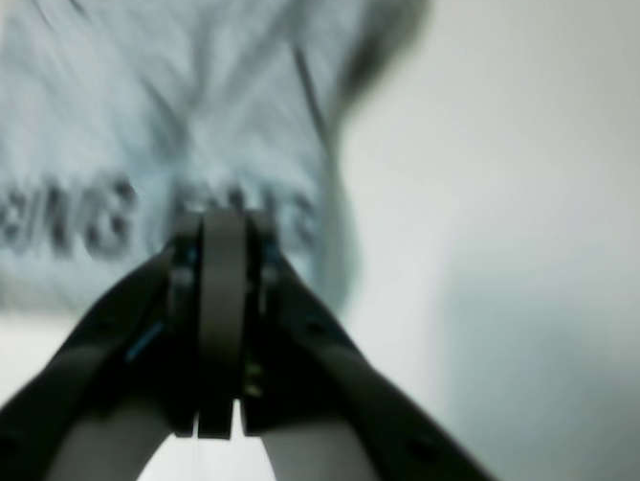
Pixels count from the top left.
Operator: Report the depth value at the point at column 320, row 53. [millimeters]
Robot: The depth is 259 mm.
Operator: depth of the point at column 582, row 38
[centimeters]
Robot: About 25.5 cm from the camera.
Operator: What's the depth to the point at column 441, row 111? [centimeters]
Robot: The depth is 24.7 cm.
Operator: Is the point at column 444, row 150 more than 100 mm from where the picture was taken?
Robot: yes
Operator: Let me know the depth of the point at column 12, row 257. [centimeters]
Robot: It's roughly 22.6 cm from the lens.
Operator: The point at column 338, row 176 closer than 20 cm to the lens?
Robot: no
